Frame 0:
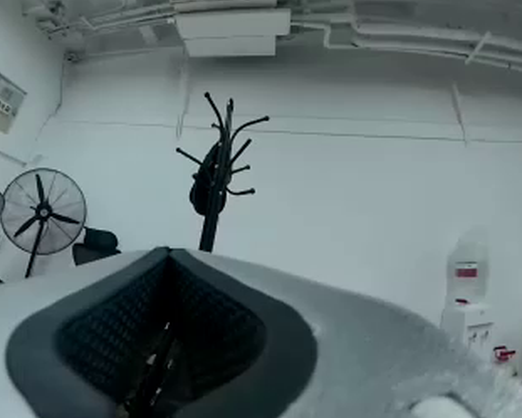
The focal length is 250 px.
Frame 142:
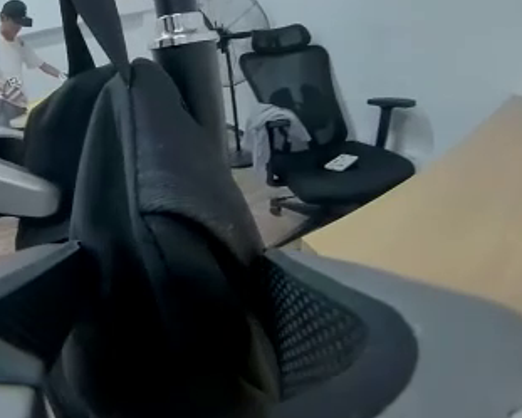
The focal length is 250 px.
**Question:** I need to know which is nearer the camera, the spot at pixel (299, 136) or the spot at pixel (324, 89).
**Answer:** the spot at pixel (299, 136)

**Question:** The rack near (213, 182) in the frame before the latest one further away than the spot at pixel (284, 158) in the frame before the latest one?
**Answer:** no

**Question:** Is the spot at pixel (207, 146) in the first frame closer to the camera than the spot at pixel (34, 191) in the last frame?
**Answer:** no

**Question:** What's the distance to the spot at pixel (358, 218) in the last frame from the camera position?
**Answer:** about 0.33 m

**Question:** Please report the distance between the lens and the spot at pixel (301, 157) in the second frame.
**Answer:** about 1.17 m

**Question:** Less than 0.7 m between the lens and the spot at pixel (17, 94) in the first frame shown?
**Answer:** no

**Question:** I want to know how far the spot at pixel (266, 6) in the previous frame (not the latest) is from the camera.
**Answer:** about 1.53 m

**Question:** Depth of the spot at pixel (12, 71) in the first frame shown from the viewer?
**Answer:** about 1.43 m

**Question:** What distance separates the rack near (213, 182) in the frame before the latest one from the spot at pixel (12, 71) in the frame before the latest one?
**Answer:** about 2.55 m

